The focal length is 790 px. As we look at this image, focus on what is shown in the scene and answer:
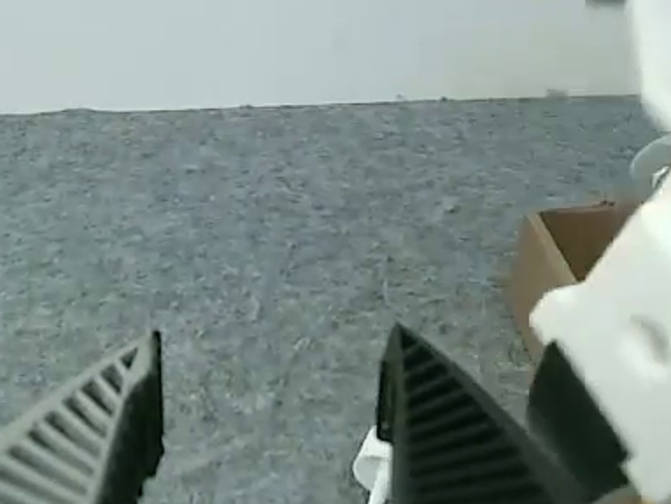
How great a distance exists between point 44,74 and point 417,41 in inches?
11.26

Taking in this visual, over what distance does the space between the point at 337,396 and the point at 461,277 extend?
112 mm

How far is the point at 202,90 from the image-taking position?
1.969ft

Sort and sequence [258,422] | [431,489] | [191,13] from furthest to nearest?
[191,13] > [258,422] > [431,489]

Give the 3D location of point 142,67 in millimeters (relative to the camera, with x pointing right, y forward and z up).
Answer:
(-147, 588, 142)

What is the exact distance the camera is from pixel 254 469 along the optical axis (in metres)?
0.364

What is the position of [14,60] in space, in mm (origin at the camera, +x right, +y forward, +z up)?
(-246, 582, 148)

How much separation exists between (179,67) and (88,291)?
223 millimetres

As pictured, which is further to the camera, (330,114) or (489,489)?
(330,114)

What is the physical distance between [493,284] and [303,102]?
9.04 inches

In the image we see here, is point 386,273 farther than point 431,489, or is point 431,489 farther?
point 386,273

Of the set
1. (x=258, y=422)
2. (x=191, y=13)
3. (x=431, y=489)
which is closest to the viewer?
(x=431, y=489)

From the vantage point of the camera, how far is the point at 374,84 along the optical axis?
60.9cm

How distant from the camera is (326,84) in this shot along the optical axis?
606 mm

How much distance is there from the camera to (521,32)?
1.946 ft

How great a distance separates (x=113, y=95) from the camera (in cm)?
60.1

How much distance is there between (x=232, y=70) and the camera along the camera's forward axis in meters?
0.595

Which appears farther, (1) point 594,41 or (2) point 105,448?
(1) point 594,41

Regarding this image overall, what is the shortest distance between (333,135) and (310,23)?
9.2 cm

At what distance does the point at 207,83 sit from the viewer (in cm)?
59.8

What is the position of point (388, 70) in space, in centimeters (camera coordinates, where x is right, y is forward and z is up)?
(4.0, 60.4, 13.8)

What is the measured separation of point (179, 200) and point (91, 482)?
0.420m

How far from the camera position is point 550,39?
598 millimetres
